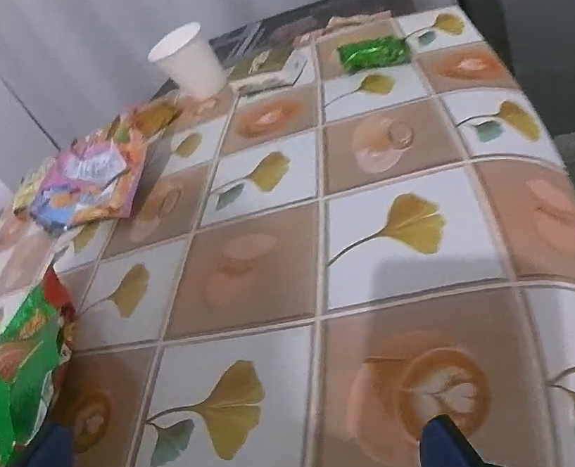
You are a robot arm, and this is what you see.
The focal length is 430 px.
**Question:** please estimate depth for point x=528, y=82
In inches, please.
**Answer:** About 33.0 inches.

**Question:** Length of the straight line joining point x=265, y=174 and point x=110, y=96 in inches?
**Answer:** About 44.0 inches.

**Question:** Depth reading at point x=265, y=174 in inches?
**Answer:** About 13.2 inches.

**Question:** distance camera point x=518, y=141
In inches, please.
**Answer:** About 10.4 inches.

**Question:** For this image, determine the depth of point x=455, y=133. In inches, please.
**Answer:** About 11.2 inches.

